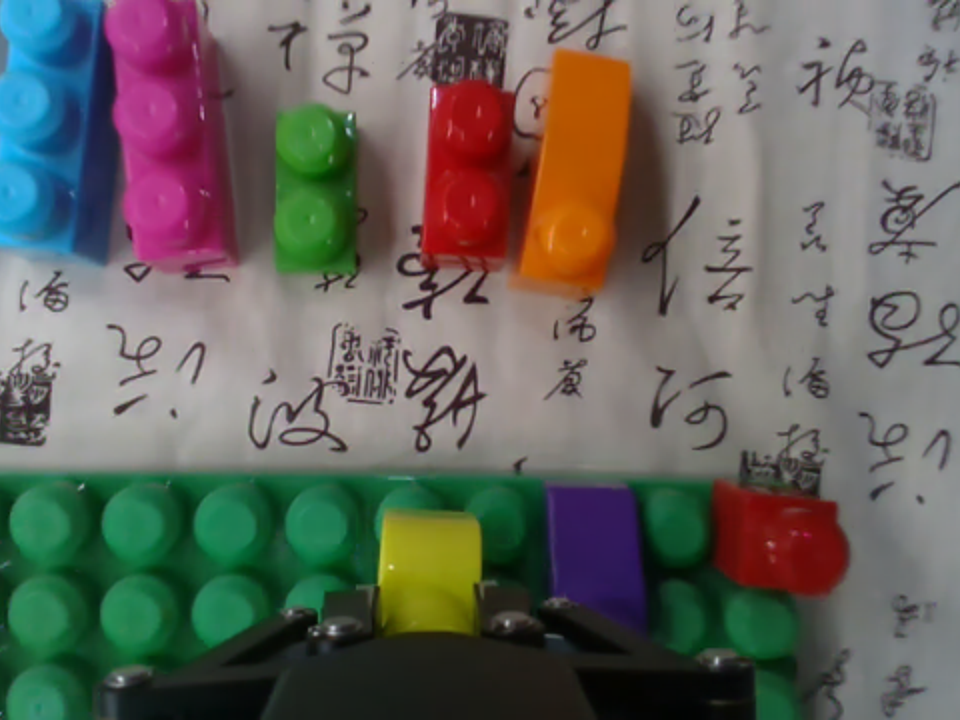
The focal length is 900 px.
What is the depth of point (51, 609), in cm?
31.5
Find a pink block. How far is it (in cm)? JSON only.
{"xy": [181, 217], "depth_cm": 30.6}
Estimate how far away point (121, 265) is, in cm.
35.9
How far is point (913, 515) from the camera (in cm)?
36.8
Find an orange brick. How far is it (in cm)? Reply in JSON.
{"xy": [571, 233], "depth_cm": 31.4}
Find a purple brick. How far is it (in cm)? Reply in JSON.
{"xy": [593, 519], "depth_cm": 31.8}
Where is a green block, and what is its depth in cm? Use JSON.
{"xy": [313, 227], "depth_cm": 32.7}
